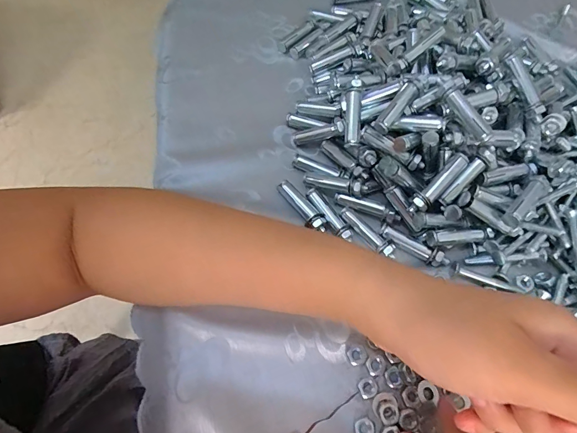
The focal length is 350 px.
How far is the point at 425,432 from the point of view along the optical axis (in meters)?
0.22

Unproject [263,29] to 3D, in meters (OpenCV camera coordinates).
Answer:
(-0.027, -0.199, 0.375)

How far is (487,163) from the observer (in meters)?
0.25

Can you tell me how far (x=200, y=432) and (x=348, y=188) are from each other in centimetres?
19.7

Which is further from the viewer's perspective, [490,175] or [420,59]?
[420,59]

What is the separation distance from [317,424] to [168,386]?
0.343 ft

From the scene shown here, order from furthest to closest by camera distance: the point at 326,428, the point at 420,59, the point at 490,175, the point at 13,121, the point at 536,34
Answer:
the point at 13,121, the point at 536,34, the point at 420,59, the point at 490,175, the point at 326,428

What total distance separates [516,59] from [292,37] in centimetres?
20.6

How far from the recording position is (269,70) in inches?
13.89

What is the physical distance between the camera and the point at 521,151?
0.880 ft

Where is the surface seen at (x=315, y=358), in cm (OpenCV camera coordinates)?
(1.9, 9.9, 24.3)

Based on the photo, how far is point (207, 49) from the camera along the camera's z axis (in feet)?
1.21

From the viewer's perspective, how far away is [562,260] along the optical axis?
0.26m

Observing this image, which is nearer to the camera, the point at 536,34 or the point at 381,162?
the point at 381,162

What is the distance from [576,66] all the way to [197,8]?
1.334 feet

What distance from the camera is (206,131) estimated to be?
32.3 centimetres

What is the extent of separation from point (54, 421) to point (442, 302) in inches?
15.74

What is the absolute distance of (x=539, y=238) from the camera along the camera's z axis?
0.26 metres

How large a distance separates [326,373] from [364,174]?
0.498ft

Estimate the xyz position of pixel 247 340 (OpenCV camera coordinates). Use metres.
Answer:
(-0.029, 0.088, 0.247)

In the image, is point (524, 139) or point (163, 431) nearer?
point (163, 431)

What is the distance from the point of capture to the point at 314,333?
0.25 metres

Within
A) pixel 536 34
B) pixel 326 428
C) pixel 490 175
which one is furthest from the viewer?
pixel 536 34
